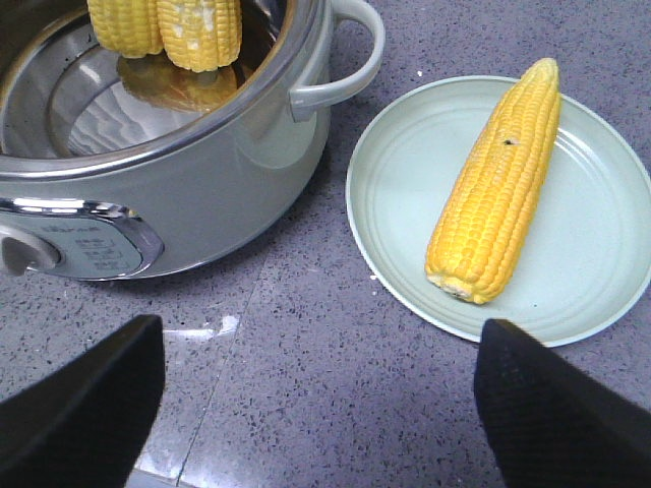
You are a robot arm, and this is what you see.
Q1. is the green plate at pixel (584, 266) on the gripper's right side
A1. Yes.

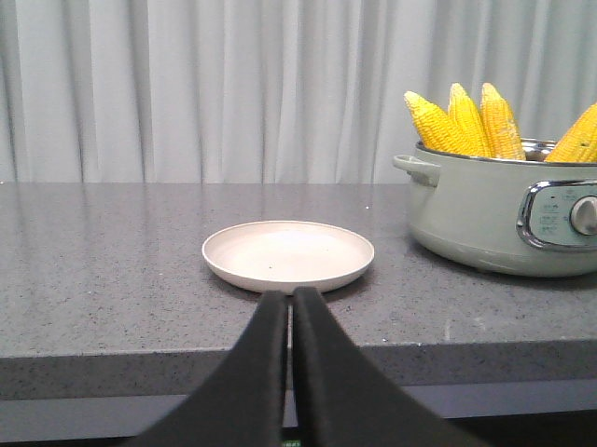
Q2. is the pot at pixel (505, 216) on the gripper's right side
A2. Yes.

